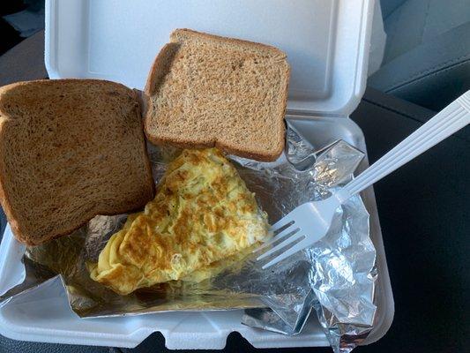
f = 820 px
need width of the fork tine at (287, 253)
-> 0.4 cm
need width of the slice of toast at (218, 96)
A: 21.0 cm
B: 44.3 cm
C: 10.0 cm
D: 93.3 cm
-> C
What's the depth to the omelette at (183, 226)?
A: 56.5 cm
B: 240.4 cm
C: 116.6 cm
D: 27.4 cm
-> A
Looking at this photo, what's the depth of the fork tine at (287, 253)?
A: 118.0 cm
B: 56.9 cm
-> B
